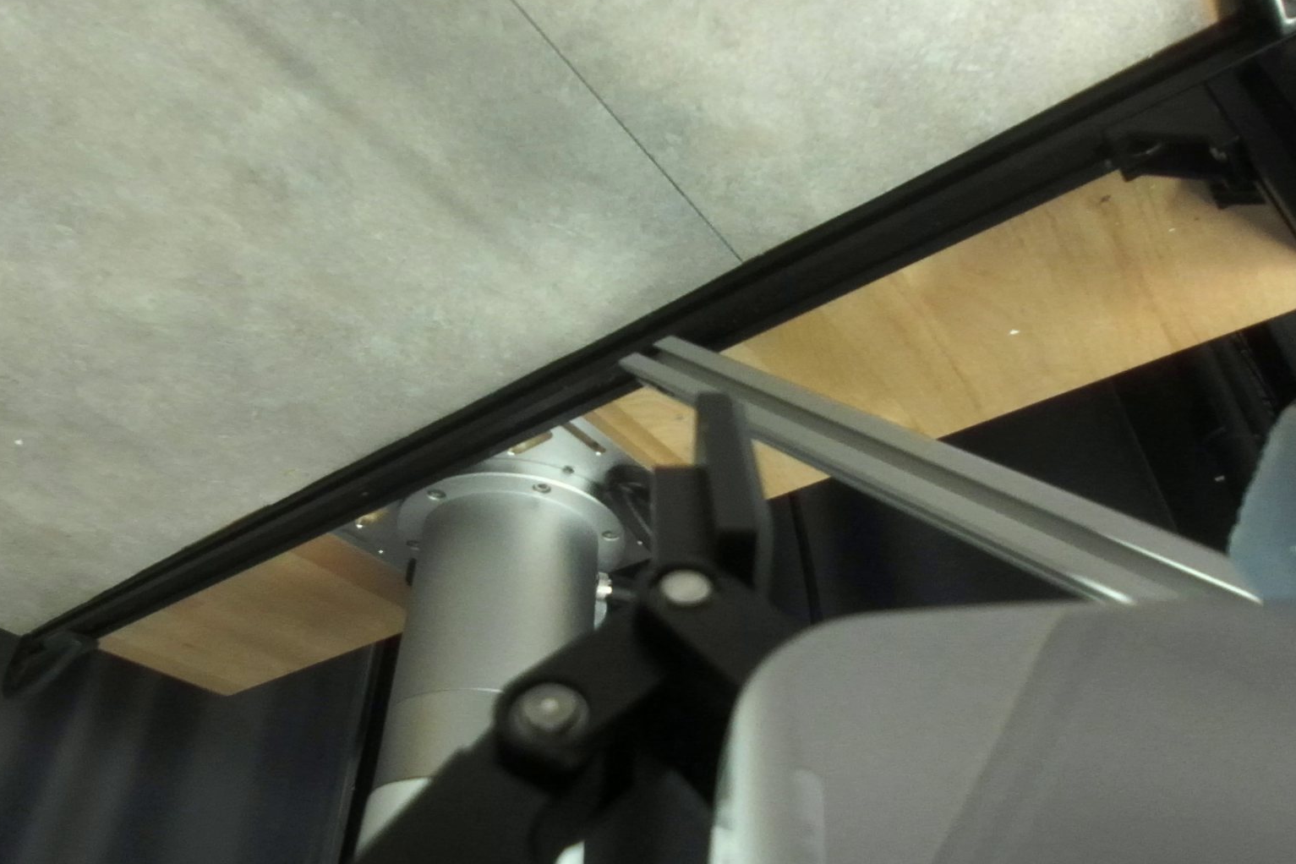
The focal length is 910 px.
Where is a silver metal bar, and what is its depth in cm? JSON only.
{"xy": [899, 458], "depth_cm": 26.8}
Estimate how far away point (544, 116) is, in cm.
30.6
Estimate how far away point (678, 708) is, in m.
0.079
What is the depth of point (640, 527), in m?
0.496
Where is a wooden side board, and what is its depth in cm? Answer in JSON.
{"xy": [967, 322], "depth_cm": 36.8}
